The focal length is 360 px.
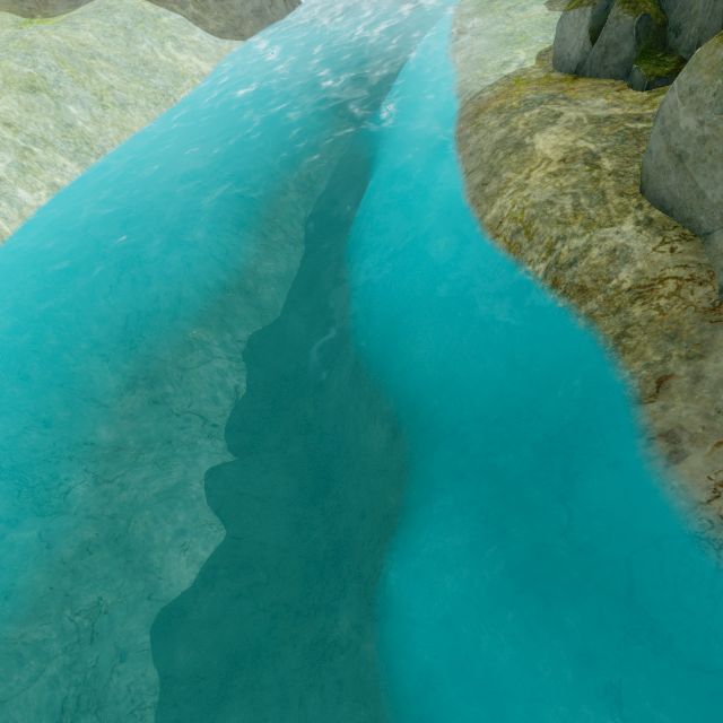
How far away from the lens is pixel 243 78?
21016mm

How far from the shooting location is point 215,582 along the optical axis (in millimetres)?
11891

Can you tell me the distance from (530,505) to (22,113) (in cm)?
2370

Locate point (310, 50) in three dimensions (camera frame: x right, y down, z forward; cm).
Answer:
(-353, -2138, 2483)

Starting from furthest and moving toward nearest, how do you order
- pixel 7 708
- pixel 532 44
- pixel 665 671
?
pixel 532 44 → pixel 7 708 → pixel 665 671

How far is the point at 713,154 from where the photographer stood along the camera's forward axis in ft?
18.3

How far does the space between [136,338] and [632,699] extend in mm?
17360

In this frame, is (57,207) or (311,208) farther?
(311,208)

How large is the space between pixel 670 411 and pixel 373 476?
9.15 m

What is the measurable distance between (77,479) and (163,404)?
12.0 ft

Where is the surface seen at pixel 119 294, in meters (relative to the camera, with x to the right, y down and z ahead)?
(-9.95, -2.76, 14.84)

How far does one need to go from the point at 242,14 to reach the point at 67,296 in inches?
838

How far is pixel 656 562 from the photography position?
5.44 m

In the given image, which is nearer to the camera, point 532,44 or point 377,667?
point 377,667

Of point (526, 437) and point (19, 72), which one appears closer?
point (526, 437)

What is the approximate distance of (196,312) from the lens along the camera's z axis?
617 inches

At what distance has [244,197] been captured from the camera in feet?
61.1

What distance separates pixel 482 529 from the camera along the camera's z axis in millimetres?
7449

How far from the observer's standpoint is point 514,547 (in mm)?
6934

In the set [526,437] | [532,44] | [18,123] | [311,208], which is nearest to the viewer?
[526,437]

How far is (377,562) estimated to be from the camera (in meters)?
9.89

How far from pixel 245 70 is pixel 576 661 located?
28.9 meters

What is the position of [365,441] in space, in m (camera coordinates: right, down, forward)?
(0.15, 3.01, 13.67)
